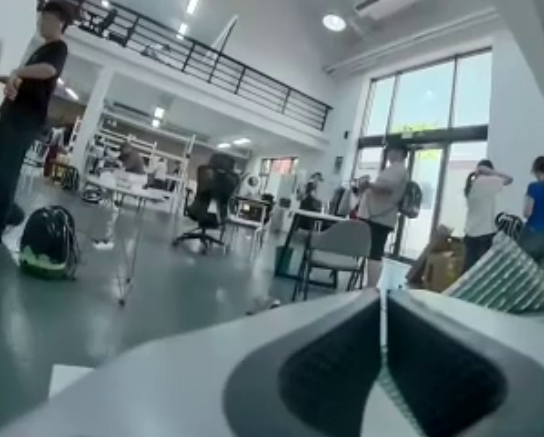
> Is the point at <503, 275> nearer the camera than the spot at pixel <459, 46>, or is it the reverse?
the point at <503, 275>
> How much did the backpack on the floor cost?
The photo doesn't show its price, so I can't tell.
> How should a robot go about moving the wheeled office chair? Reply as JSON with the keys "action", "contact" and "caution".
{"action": "push slowly so it rolls on its wheels", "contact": "the backrest or an armrest", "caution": "it may swivel or roll away, so keep clear of people and tables"}
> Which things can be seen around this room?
There are people, tables, chairs, a backpack on the floor, cardboard boxes, tall windows and a balcony with a railing.
